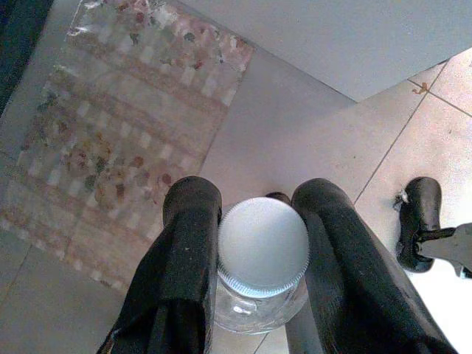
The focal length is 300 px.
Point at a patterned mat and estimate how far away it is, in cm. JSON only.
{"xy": [110, 147], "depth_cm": 66.3}
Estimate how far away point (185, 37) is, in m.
0.613
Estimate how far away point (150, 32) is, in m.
0.621
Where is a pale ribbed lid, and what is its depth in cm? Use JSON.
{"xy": [263, 247], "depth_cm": 8.2}
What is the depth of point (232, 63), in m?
0.609
